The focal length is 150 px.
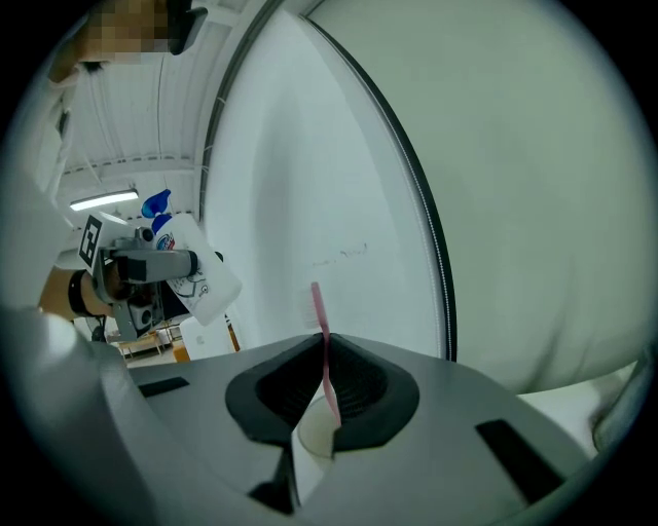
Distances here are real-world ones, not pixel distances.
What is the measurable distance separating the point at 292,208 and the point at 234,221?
49.8 cm

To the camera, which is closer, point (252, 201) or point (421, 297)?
point (421, 297)

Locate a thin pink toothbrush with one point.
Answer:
(320, 309)

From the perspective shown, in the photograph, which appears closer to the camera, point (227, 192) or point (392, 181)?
point (392, 181)

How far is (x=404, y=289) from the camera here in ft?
0.508

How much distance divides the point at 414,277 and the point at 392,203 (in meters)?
0.087

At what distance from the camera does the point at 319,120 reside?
0.199m

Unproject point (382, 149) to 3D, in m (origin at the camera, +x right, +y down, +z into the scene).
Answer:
(0.075, -0.157, 0.185)

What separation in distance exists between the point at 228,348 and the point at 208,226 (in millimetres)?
1760

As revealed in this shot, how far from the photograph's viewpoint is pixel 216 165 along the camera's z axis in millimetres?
1051

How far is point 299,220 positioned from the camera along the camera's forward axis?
10.62 inches

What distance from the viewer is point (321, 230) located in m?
0.235

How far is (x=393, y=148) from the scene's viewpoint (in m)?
0.222

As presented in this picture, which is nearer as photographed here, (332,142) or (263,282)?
(332,142)

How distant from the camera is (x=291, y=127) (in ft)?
0.823

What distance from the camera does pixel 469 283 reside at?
205 millimetres

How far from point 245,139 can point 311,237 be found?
54.3cm

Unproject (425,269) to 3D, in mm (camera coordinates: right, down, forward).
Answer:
(130, 12, 193)
